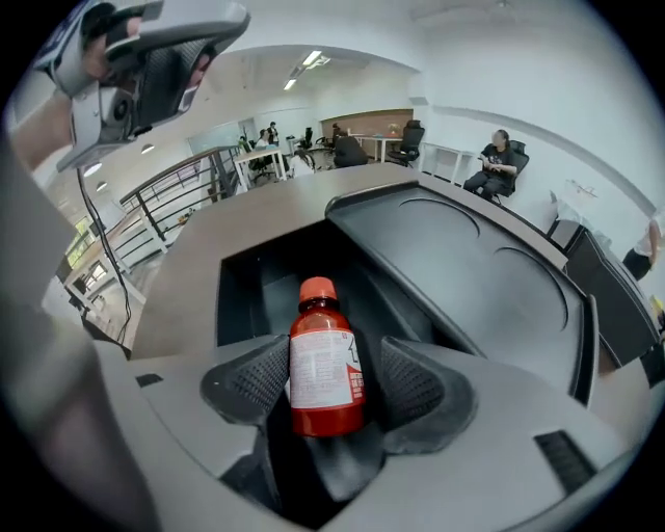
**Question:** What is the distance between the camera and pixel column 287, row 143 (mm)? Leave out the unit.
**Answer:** 6083

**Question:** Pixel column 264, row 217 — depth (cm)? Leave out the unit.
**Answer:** 32.1

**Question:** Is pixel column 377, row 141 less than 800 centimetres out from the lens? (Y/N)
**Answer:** Y.

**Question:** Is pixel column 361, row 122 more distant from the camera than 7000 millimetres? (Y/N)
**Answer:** N.

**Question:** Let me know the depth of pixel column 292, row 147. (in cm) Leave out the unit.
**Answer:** 601.8

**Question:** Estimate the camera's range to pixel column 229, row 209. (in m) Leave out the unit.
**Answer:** 0.388

